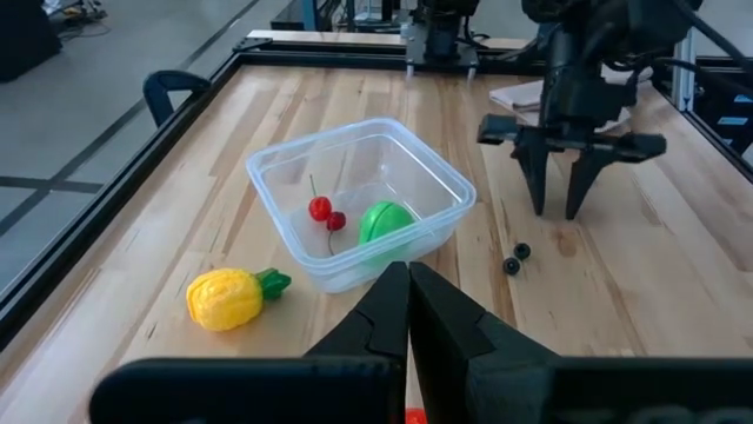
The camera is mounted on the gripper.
Query: Laying a cloth over one half of the frame, left or right, which half leaves the yellow fruit at [228, 292] uncovered?
Result: Right.
Query: For the yellow fruit at [228, 292] to have a larger x coordinate than the green ball, which way must the x-axis increase across the image: left or right?
Result: Left.
Query: Would a line sliding down from the top of the photo reach the green ball before the yellow fruit at [228, 292]?
Result: Yes.
